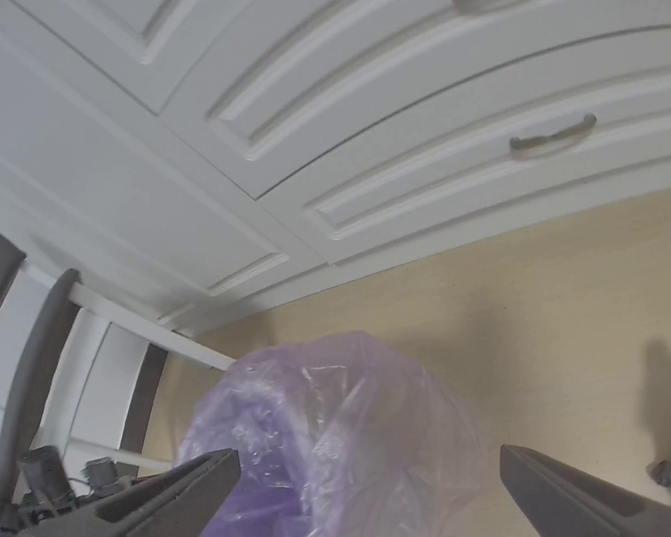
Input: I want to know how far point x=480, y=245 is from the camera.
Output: Roughly 17.5 inches from the viewpoint.
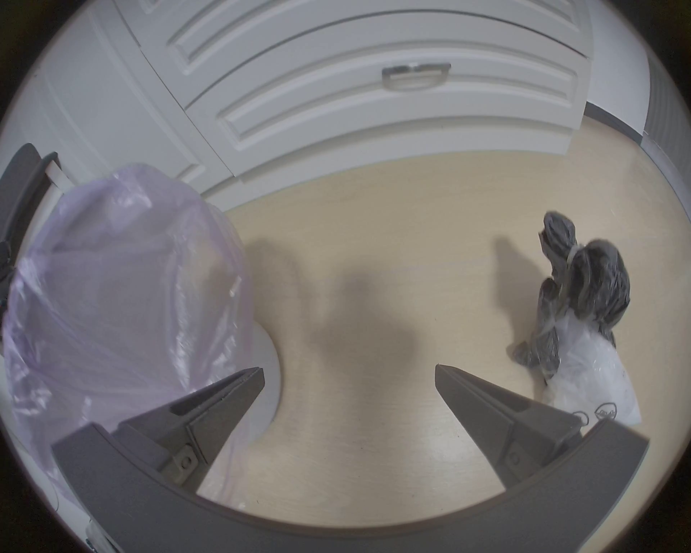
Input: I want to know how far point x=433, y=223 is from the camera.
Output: Roughly 9.8 inches from the viewpoint.
